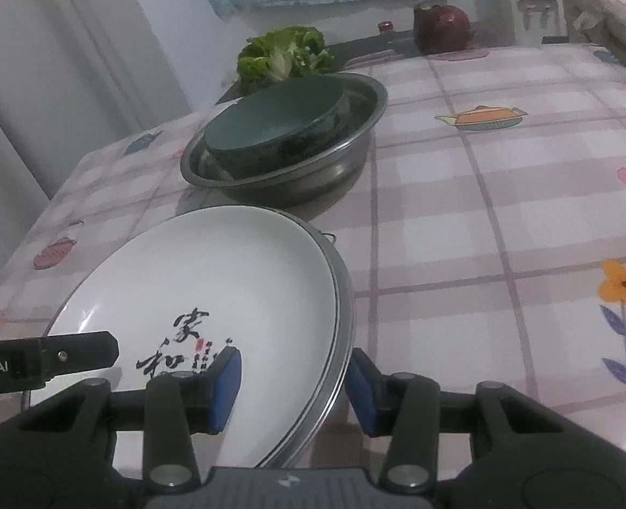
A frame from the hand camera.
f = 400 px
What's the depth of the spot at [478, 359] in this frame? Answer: 0.168m
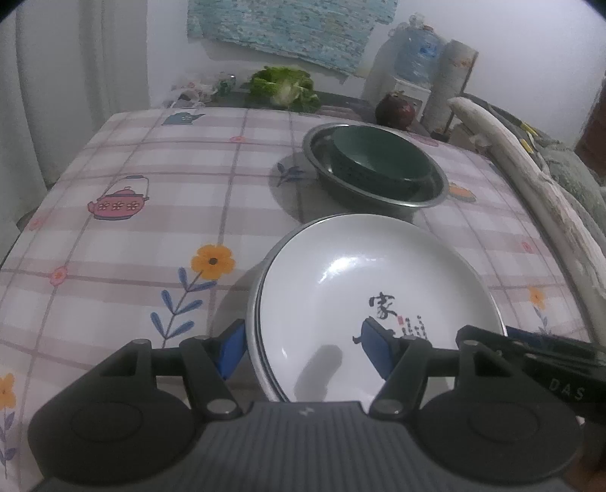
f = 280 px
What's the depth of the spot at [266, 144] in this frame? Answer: 0.360m
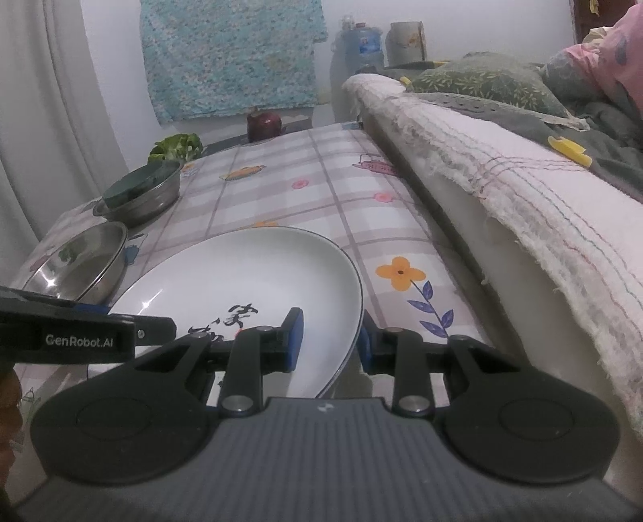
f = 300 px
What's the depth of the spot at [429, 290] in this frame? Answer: 0.200m
